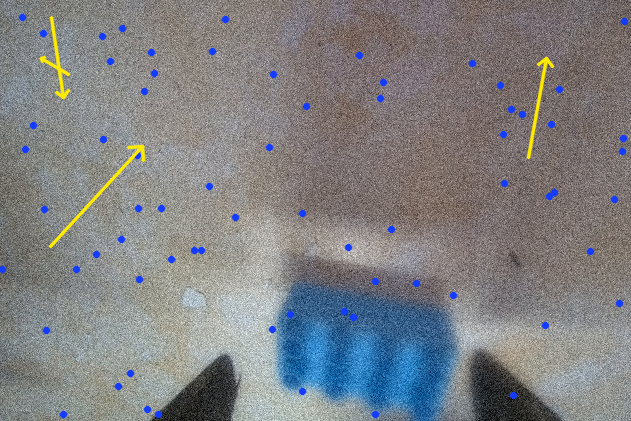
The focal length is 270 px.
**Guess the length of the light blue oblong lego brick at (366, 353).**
6.4 centimeters

